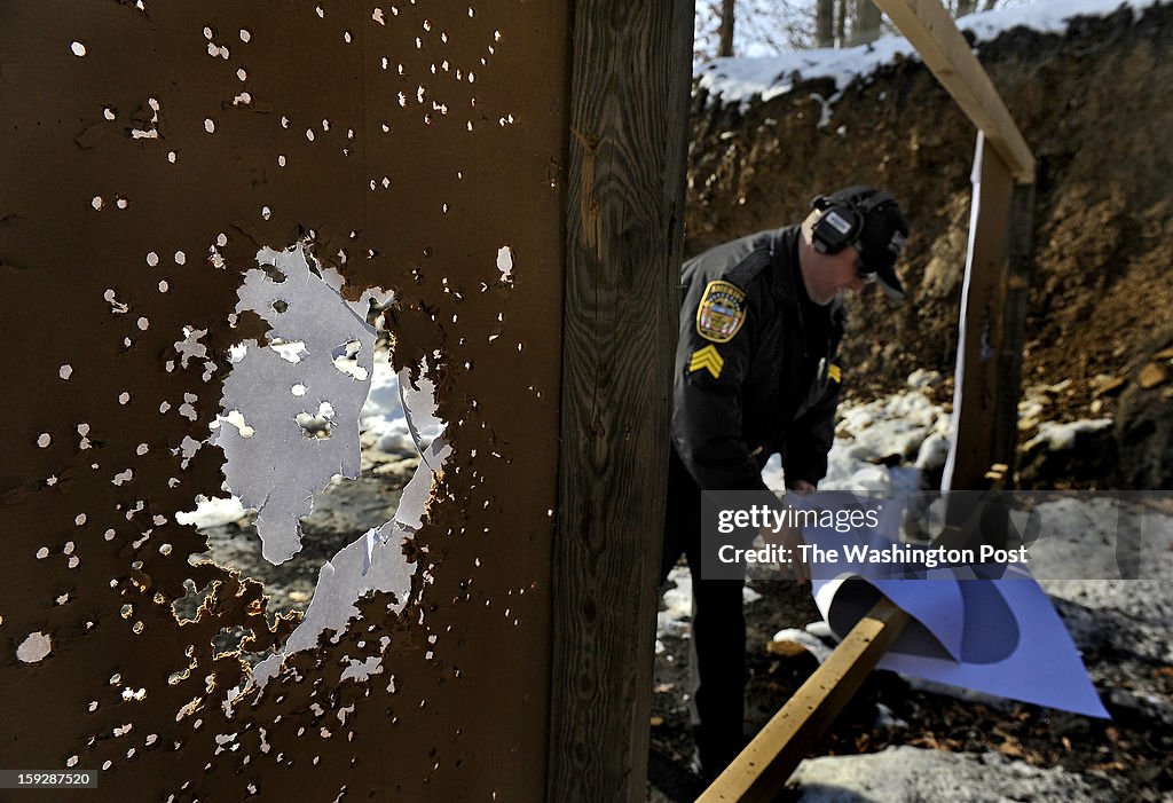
[request] Where along the depth axis is the black baseball cap, counting from the camera?
[reply] about 1.94 m
[request] Which of the wooden frame beam located at [810, 711] and point [268, 184] is at the front, depth-wise?
[reply] point [268, 184]
[request] how about the police officer bending over, is it farther than 0.8 m from the camera
[reply] yes
[request] Point [268, 184] from the black baseball cap located at [878, 234], distance?
[reply] about 1.47 m
